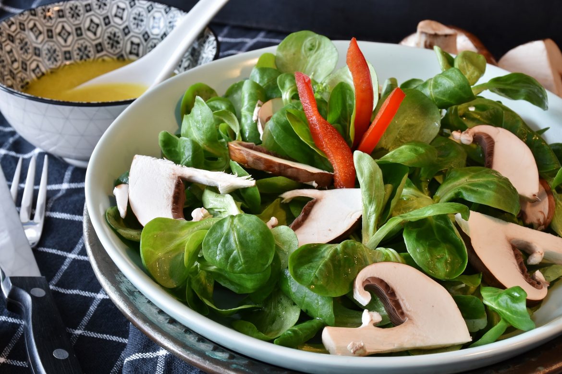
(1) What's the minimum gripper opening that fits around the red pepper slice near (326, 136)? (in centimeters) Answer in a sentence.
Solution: The red pepper slice near (326, 136) measures 1.1 cm across.
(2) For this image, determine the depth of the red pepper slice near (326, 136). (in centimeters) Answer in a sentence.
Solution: The red pepper slice near (326, 136) lies at roughly 32.8 cm from the camera.
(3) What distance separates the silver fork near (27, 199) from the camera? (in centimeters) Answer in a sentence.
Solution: The silver fork near (27, 199) is at a depth of 40.7 cm.
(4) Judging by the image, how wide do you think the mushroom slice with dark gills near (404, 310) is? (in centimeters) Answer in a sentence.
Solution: From the image, the width of the mushroom slice with dark gills near (404, 310) is estimated at 3.2 cm.
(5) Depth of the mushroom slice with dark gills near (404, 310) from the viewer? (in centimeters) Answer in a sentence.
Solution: Looking through the camera, the mushroom slice with dark gills near (404, 310) is about 29.1 cm away.
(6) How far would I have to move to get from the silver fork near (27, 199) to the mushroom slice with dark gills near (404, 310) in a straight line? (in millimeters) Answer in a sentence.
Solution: Taking depth into account, the silver fork near (27, 199) and the mushroom slice with dark gills near (404, 310) are 215 mm apart.
